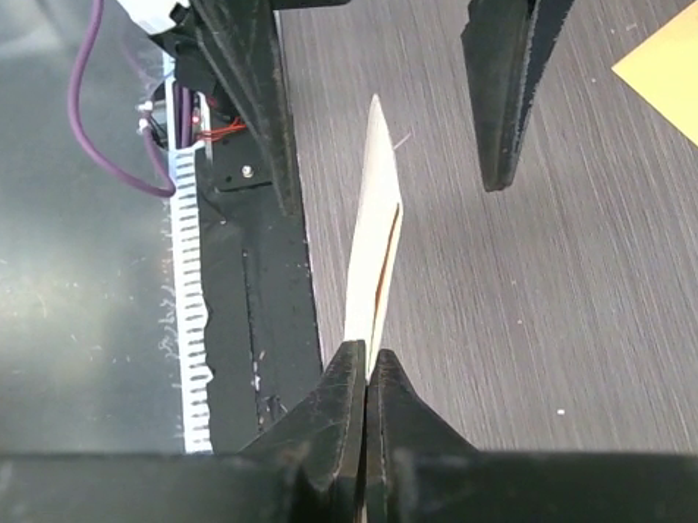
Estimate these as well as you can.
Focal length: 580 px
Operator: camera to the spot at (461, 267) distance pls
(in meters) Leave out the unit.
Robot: 0.499
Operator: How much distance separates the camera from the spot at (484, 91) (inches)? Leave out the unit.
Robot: 8.5
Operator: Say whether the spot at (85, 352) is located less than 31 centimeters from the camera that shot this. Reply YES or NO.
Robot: NO
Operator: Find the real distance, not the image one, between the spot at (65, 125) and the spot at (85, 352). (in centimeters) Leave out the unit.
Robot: 24.3
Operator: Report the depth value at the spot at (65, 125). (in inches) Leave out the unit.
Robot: 24.2
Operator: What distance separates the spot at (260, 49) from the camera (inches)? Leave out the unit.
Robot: 6.8
